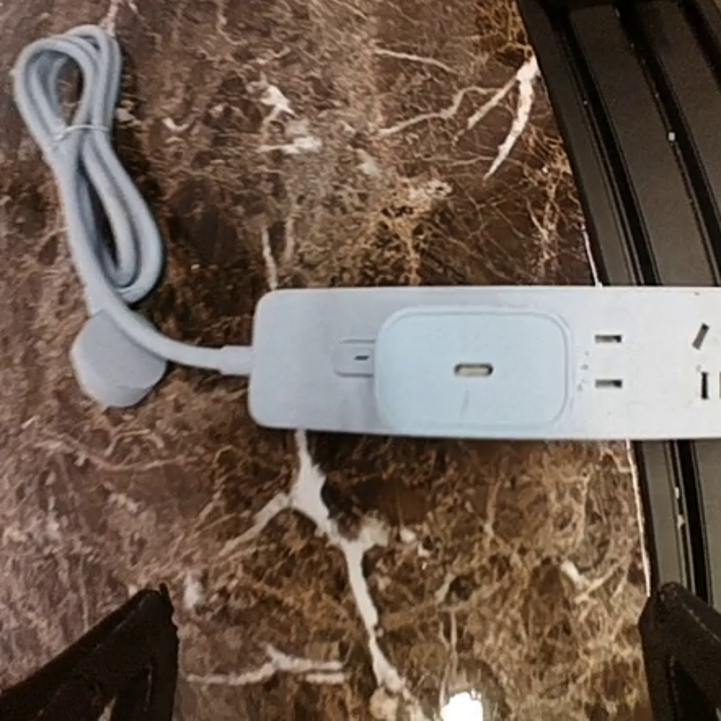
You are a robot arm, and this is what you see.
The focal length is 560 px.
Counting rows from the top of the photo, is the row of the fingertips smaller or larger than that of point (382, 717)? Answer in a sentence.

The row number is smaller for the fingertips.

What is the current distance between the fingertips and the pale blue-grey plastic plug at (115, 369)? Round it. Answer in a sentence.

Distance is 0.15 m.

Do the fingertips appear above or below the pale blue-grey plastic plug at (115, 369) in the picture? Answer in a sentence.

The fingertips appear below the pale blue-grey plastic plug at (115, 369) in the picture.

